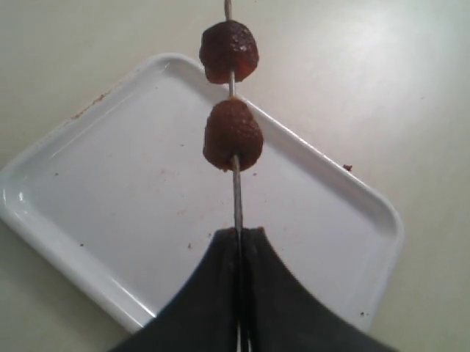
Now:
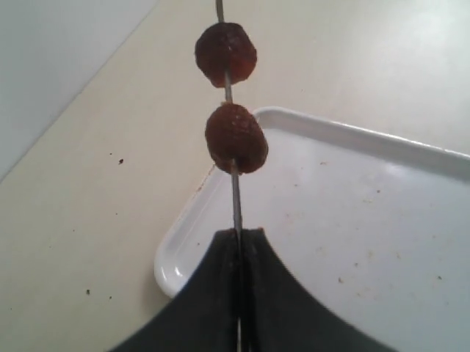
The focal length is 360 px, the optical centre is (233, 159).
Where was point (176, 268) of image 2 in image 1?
[21, 194]
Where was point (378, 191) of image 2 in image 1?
[254, 174]
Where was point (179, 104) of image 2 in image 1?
[86, 12]
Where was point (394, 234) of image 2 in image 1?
[253, 217]
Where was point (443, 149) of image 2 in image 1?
[323, 154]
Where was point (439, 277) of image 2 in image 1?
hidden
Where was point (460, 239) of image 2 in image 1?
[304, 237]
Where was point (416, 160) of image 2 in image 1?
[297, 157]
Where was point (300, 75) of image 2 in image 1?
hidden
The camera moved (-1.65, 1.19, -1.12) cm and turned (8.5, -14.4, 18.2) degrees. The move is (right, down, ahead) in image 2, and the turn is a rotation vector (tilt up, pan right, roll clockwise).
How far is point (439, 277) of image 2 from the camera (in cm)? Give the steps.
In image 1: hidden, so can't triangulate
Depth by eye ~ 24.5 cm
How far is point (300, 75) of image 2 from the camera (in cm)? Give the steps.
In image 1: hidden, so can't triangulate
Depth by eye ~ 39.6 cm
